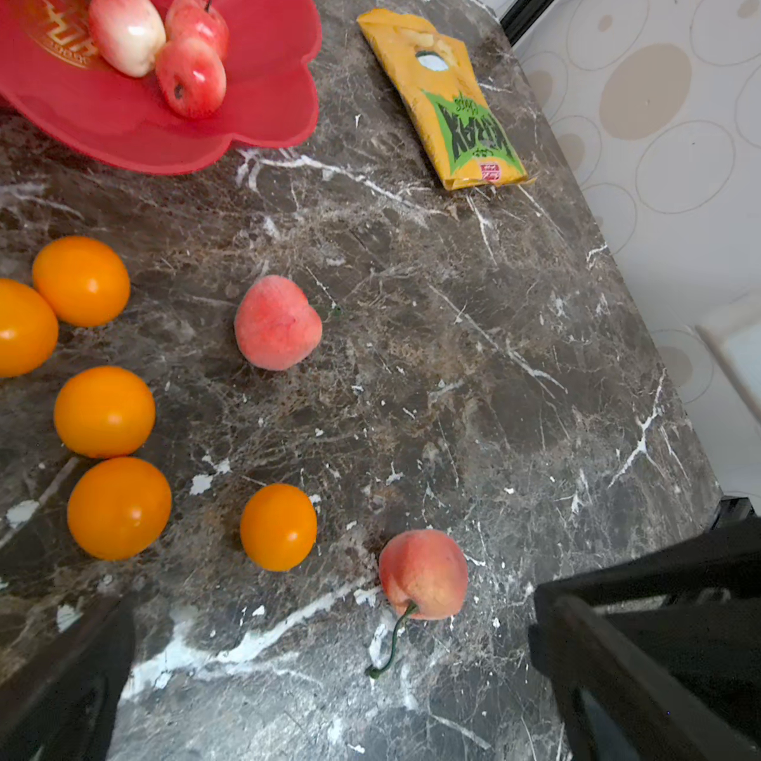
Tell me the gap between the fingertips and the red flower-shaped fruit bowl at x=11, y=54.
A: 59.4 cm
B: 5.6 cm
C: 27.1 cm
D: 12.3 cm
C: 27.1 cm
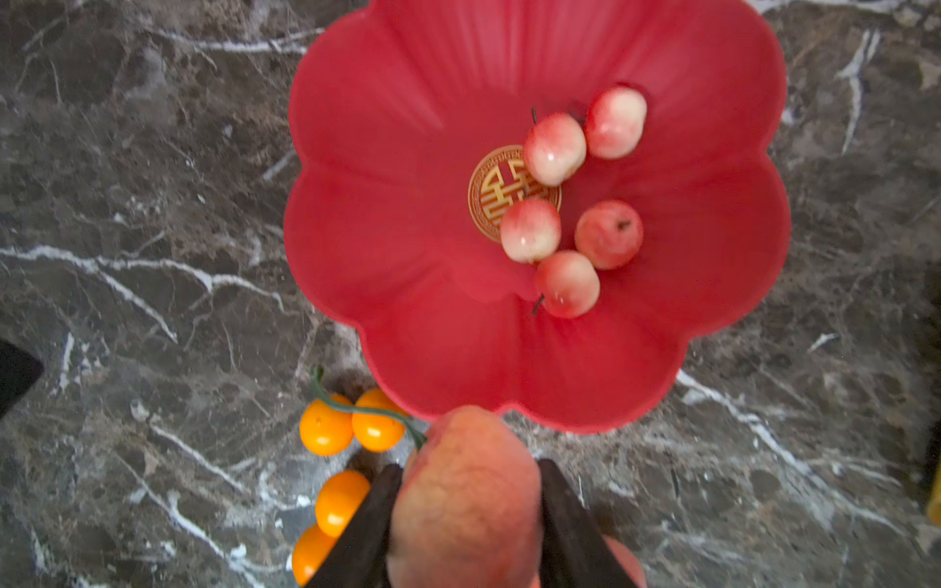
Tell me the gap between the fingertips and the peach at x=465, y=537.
2.9 cm
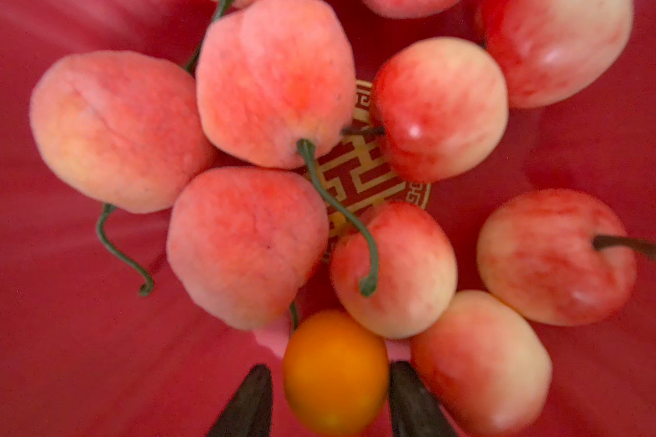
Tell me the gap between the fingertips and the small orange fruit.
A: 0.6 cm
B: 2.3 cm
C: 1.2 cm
B: 2.3 cm
